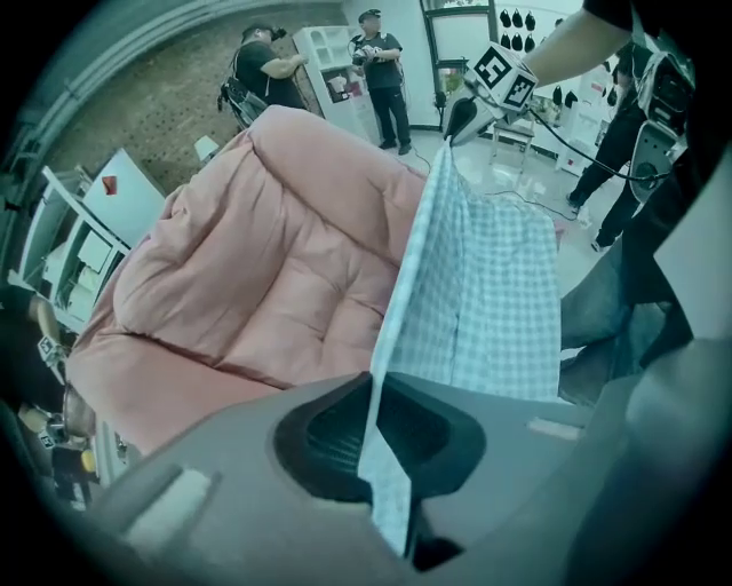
**Question:** What's the z-distance of the spot at pixel x=327, y=182 from the camera? I need it in cm. Roughly is fine.
**Answer:** Roughly 31 centimeters from the viewpoint.

**Question:** how much behind the spot at pixel x=265, y=199 is the spot at pixel x=327, y=205
I need it in cm. Roughly is fine.
**Answer:** The gap is 7 centimeters.

**Question:** Measure the straight-line distance from the spot at pixel x=327, y=182 to the spot at pixel x=275, y=212. I need it in cm. Roughly is fine.
**Answer:** Just about 12 centimeters.

**Question:** How much deeper does the spot at pixel x=344, y=180 sit in the image than the spot at pixel x=213, y=342? I need it in cm. Roughly is fine.
**Answer:** I'd say 10 centimeters.

**Question:** Distance, the spot at pixel x=213, y=342 to the spot at pixel x=327, y=205? I need it in cm. Roughly is fine.
**Answer:** ~32 centimeters

**Question:** Please give distance of the spot at pixel x=243, y=168 from the spot at pixel x=265, y=199. I need it in cm. Roughly is fine.
**Answer:** Just about 7 centimeters.

**Question:** distance camera the spot at pixel x=275, y=212
I need it in cm. Roughly is fine.
**Answer:** That's 28 centimeters.

**Question:** I'd like the distance from the camera to the spot at pixel x=243, y=168. I need it in cm. Roughly is fine.
**Answer:** I'd estimate 23 centimeters.

